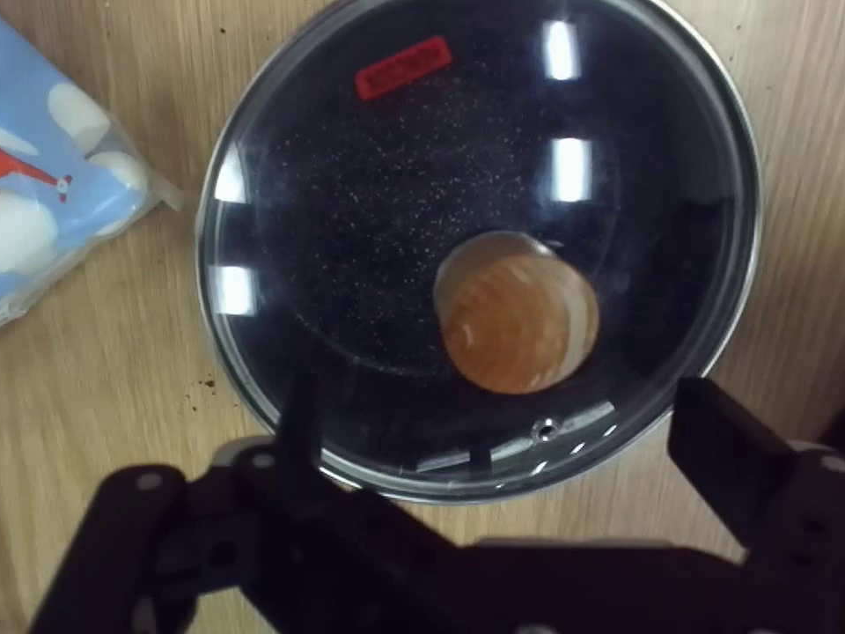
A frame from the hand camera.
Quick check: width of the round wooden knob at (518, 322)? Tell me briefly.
The estimated width of the round wooden knob at (518, 322) is 4.1 centimetres.
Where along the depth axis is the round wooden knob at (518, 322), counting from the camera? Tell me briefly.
The distance from the camera to the round wooden knob at (518, 322) is 14.0 centimetres.
